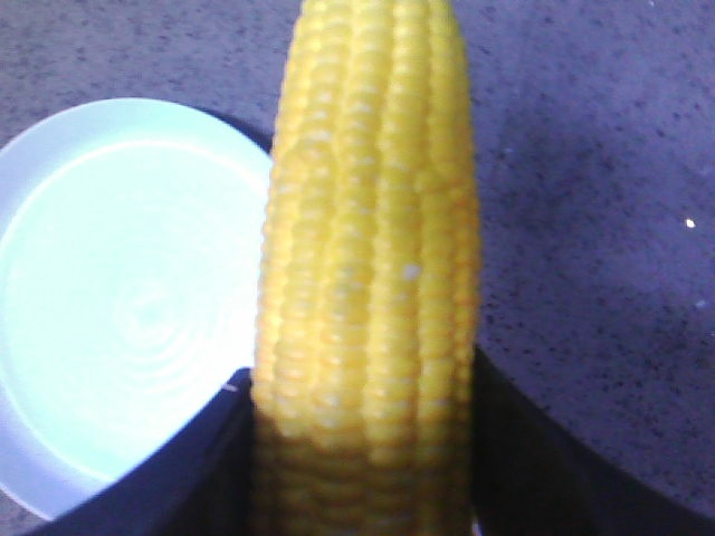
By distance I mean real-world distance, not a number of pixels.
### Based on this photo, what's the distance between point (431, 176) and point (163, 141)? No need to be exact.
7 inches.

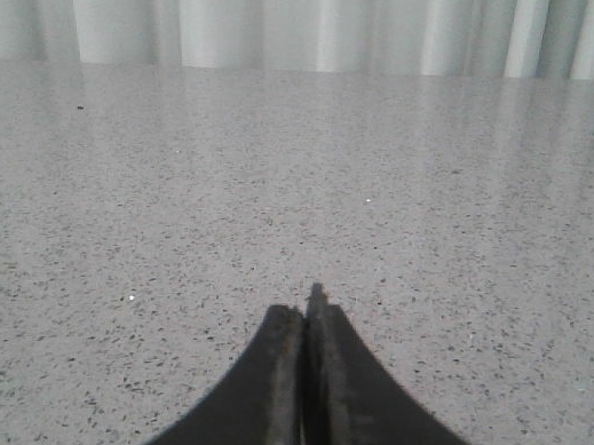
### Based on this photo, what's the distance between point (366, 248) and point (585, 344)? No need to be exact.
4 inches.

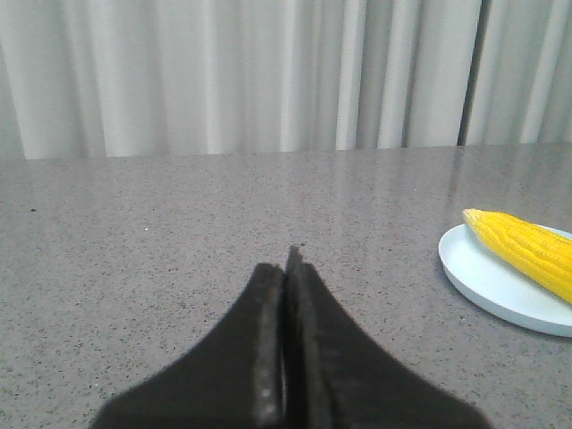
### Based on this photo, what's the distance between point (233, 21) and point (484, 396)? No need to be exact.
25 inches.

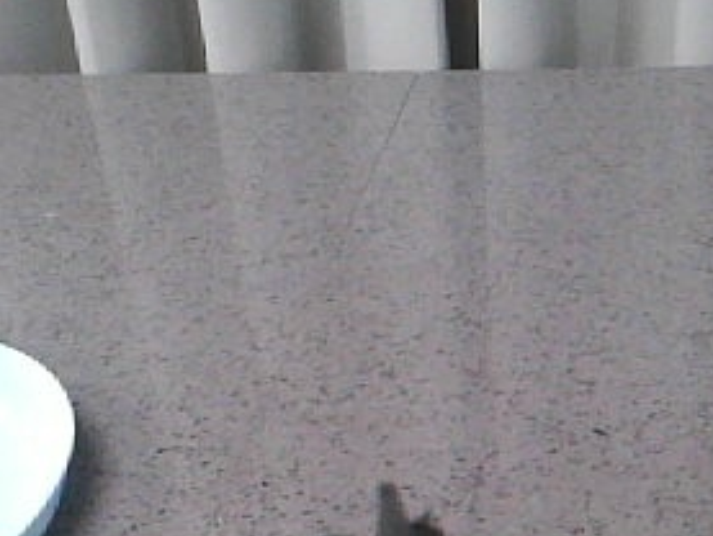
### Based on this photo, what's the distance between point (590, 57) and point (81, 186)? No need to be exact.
13 inches.

